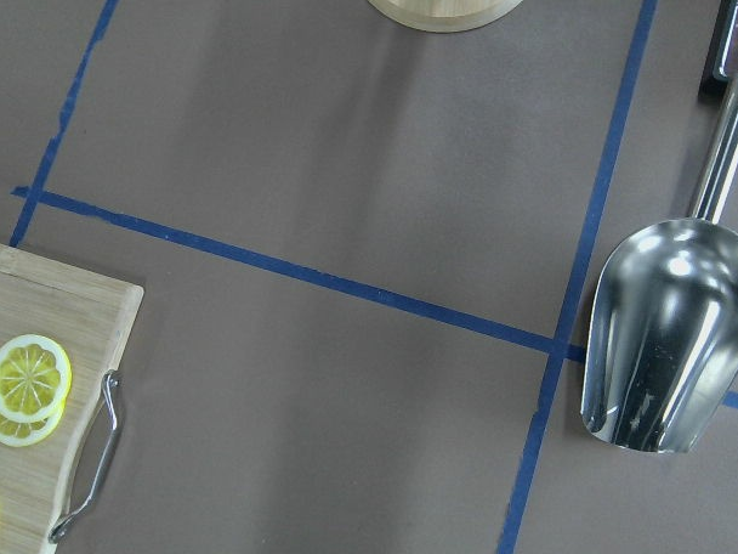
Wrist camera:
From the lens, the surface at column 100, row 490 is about 387 millimeters away.
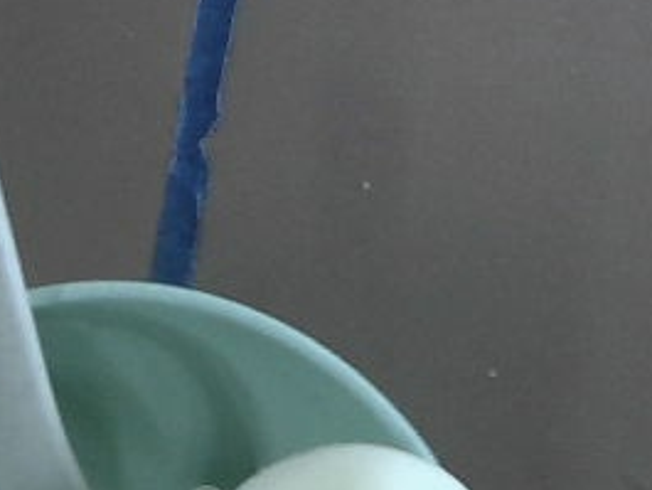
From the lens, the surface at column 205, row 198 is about 264 millimeters away.
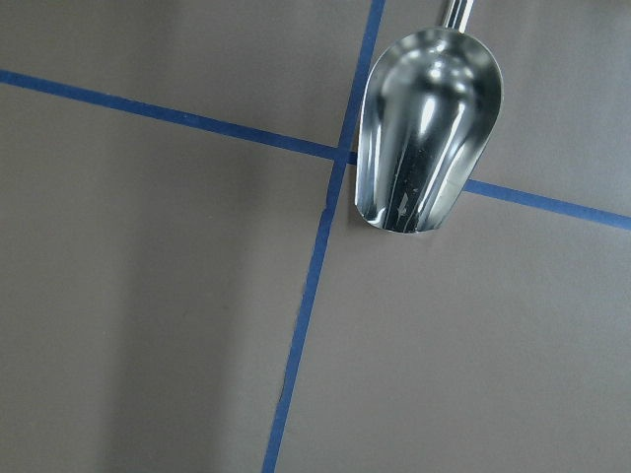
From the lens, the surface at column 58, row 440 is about 361 millimeters away.
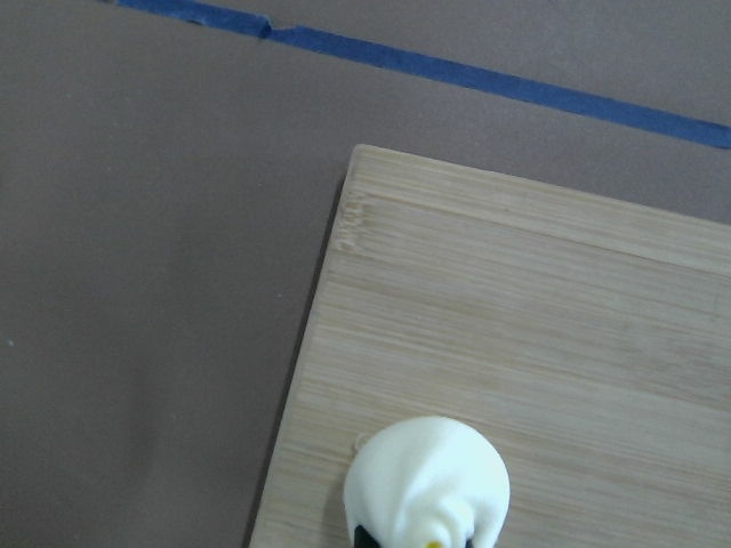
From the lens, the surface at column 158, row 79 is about 214 millimeters away.
